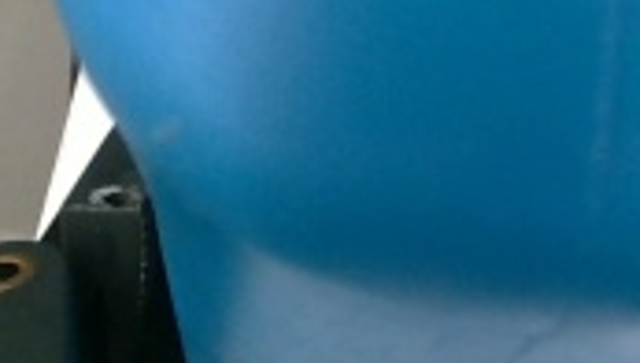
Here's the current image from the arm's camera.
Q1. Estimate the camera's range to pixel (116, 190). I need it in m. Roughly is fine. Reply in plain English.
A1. Pixel (116, 190) sits about 0.09 m away.

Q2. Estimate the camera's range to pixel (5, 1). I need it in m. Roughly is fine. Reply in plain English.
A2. Pixel (5, 1) sits about 1.32 m away.

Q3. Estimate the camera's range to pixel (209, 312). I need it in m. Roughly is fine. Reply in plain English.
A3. Pixel (209, 312) sits about 0.07 m away.

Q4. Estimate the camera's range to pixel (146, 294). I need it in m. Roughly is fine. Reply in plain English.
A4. Pixel (146, 294) sits about 0.08 m away.

